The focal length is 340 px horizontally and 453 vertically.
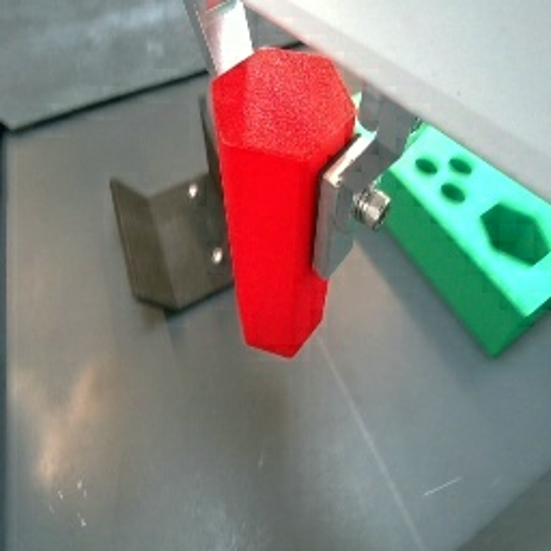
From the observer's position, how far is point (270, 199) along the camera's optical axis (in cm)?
11.4

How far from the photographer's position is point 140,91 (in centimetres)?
46.8

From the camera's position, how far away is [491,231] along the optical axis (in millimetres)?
302

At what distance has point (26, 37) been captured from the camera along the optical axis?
42.1 cm

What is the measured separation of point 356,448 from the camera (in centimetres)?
24.1

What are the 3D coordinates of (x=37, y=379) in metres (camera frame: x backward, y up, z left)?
(-0.269, -0.064, 0.188)

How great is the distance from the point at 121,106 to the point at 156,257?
237mm

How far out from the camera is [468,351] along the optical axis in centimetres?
27.5

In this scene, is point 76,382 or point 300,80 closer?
point 300,80

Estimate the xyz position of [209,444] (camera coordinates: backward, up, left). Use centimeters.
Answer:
(-24.4, -9.3, 4.3)

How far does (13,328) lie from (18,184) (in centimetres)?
15.9

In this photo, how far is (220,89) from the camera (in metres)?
0.120

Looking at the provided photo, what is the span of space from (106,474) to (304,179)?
0.725ft

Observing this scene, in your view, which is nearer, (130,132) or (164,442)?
(164,442)

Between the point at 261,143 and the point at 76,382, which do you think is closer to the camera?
the point at 261,143

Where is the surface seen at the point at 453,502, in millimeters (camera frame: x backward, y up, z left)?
(-223, -115, -123)

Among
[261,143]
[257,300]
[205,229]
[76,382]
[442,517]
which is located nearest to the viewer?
[261,143]

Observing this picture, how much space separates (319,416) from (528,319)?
16.4cm

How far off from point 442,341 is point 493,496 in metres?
0.090

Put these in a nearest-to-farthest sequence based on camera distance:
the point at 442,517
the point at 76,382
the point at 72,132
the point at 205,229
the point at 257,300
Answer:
the point at 257,300 → the point at 442,517 → the point at 76,382 → the point at 205,229 → the point at 72,132

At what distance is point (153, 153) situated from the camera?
40.4 centimetres

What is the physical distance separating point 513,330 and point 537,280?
0.032 meters

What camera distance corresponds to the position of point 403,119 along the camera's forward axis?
0.093 metres
